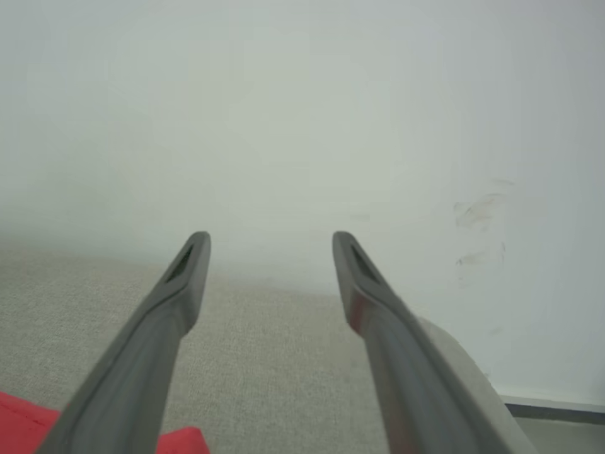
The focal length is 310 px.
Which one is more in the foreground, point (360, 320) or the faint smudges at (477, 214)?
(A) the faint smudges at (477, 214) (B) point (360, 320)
B
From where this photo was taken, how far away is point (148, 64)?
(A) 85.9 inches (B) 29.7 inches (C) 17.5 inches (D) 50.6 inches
C
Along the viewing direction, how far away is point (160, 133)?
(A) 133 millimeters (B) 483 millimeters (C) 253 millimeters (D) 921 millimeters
B
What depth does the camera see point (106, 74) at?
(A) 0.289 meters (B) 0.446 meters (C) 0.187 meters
B
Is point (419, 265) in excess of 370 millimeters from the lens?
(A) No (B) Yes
B
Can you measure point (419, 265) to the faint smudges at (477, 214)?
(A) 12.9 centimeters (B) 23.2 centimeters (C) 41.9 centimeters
A
